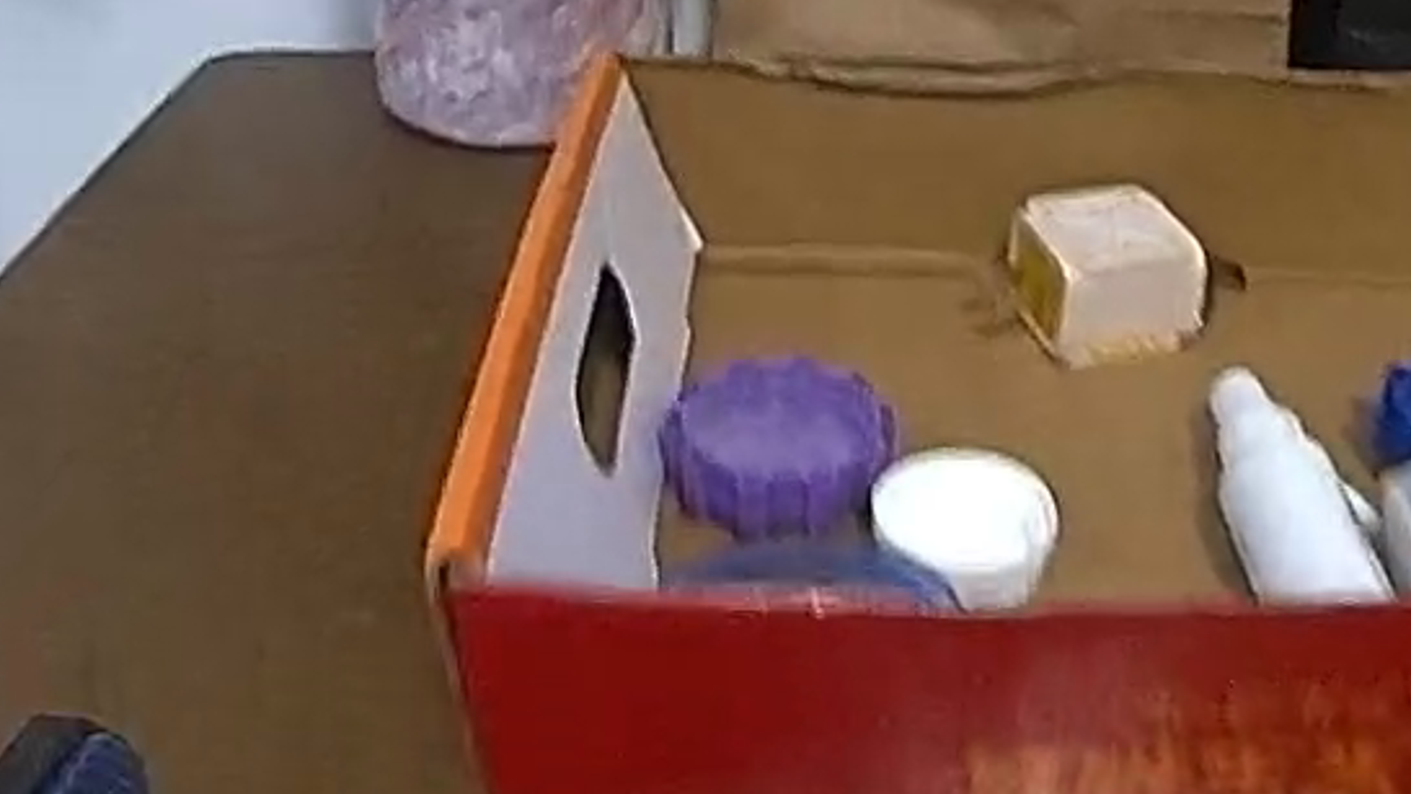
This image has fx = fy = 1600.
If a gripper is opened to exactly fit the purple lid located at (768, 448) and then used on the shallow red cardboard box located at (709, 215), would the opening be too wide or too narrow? Too narrow.
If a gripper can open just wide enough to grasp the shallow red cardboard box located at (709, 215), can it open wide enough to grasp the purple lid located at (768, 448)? Yes.
